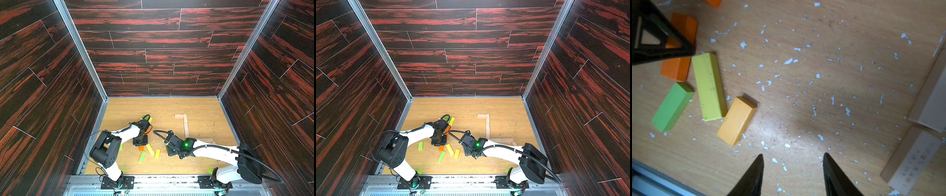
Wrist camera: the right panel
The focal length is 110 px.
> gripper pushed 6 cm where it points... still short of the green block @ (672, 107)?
Yes.
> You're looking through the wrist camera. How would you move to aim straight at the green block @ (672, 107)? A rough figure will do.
18 cm left and 0 cm up.
